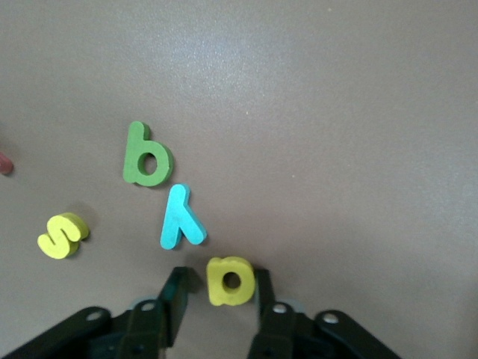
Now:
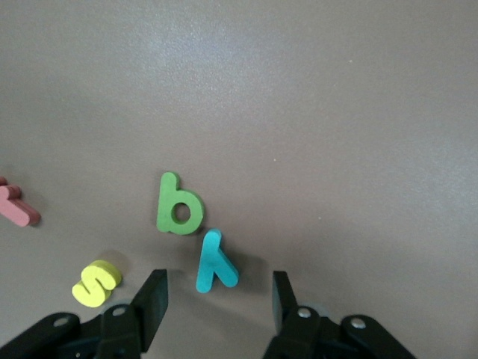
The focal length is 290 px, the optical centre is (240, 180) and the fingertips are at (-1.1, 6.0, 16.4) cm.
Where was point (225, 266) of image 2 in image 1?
[191, 222]
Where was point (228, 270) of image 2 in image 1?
[194, 226]
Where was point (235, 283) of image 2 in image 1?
[201, 241]
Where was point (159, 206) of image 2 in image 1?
[126, 155]
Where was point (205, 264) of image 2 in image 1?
[170, 219]
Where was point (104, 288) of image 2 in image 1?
[68, 239]
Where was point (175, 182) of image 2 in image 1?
[142, 131]
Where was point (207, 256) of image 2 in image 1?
[172, 211]
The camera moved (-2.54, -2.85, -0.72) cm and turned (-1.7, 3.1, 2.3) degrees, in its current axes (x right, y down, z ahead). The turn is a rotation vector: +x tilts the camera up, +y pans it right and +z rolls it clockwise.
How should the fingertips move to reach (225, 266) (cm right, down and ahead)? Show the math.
Same point in image 1: (191, 222)
Lens distortion: small
Corrected for the turn = (191, 222) rotated by (1.7, -3.1, -2.3) degrees = (177, 216)
Parallax in y = 216 - 266 = -50 px
Pixels from centre = 216 - 180 = 36 px
Depth = (focal length * move down - pixels from centre * move ahead) / parallax = (290 * (-2.85) - 36 * (-0.72)) / (-50) = (-826.5 - (-25.92)) / (-50) = -800.58 / (-50) = 16.0 cm
Right of the camera = (x - centre x) * depth / focal length = (225 - 240) * 16.0 / 290 = -0.8 cm
Down from the camera = (y - centre y) * depth / focal length = (266 - 180) * 16.0 / 290 = 4.7 cm
Offset = (right, down, depth) - fingertips = (-0.8, 4.7, 16.0) - (-1.1, 6.0, 16.4) = (0.3, -1.3, -0.4) cm
Would the fingertips close on that exact spot? maybe
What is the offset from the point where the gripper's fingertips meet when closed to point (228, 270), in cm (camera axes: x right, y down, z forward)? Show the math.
Same point in image 1: (194, 226)
Lens distortion: small
Corrected for the turn = (194, 226) rotated by (1.7, -3.1, -2.3) degrees = (180, 220)
Parallax in y = 220 - 270 = -50 px
Pixels from centre = 220 - 180 = 40 px
Depth = (focal length * move down - pixels from centre * move ahead) / parallax = (290 * (-2.85) - 40 * (-0.72)) / (-50) = (-826.5 - (-28.8)) / (-50) = -797.7 / (-50) = 16.0 cm
Right of the camera = (x - centre x) * depth / focal length = (228 - 240) * 16.0 / 290 = -0.7 cm
Down from the camera = (y - centre y) * depth / focal length = (270 - 180) * 16.0 / 290 = 5.0 cm
Offset = (right, down, depth) - fingertips = (-0.7, 5.0, 16.0) - (-1.1, 6.0, 16.4) = (0.4, -1.0, -0.4) cm
Would the fingertips close on that exact spot? maybe
